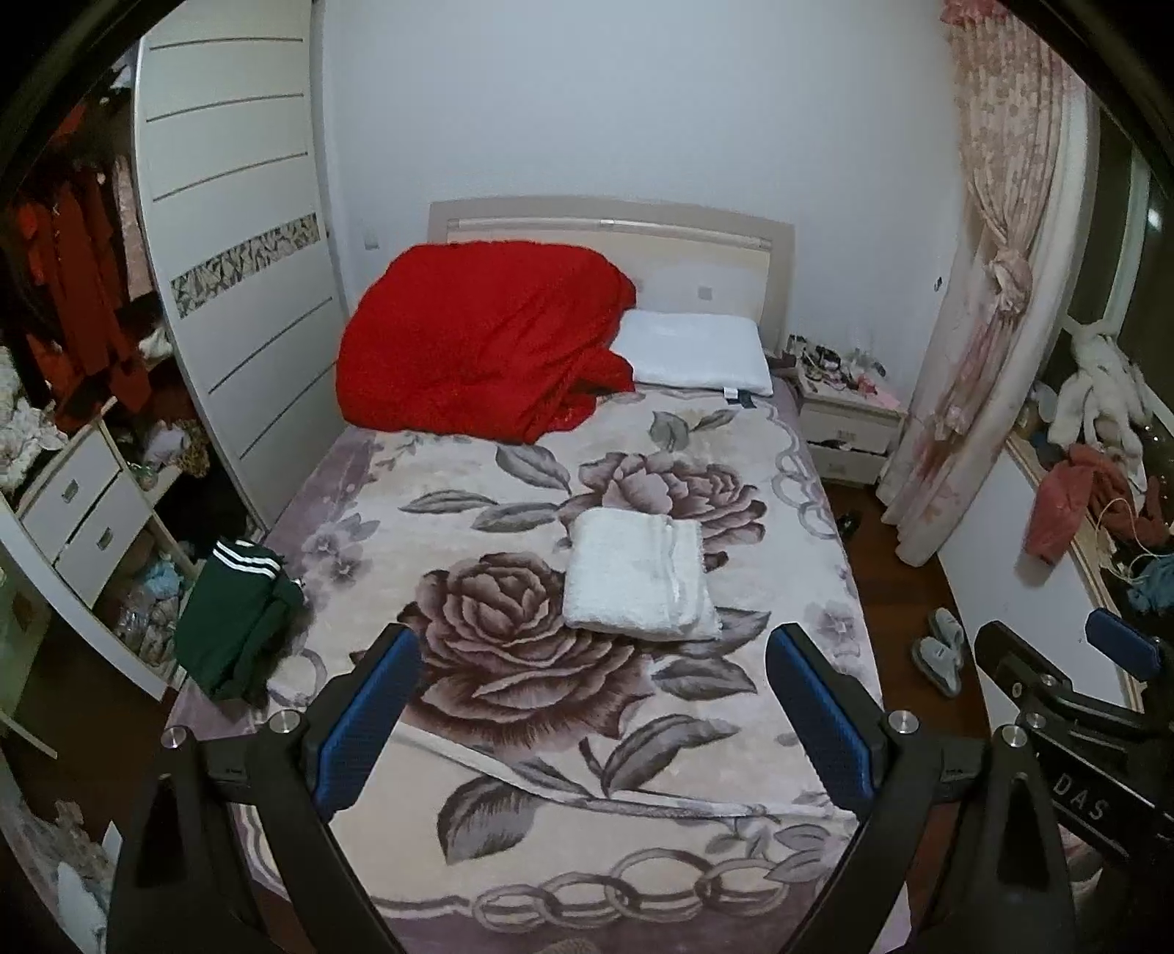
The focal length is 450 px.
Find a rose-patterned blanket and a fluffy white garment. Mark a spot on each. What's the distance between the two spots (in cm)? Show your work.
Rose-patterned blanket: at (585, 789), depth ~ 58.4 cm
Fluffy white garment: at (637, 571), depth ~ 80.0 cm
Gap across the image ~ 32.8 cm
Depth gap = 80.0 - 58.4 = 21.6 cm
Total distance = sqrt(gap across the image**2 + depth gap**2) = sqrt(32.8**2 + 21.6**2) = 39.3 cm
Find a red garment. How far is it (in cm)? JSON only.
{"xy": [483, 339], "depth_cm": 119.0}
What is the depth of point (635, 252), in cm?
144.9
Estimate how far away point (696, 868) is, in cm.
48.4
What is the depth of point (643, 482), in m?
1.109
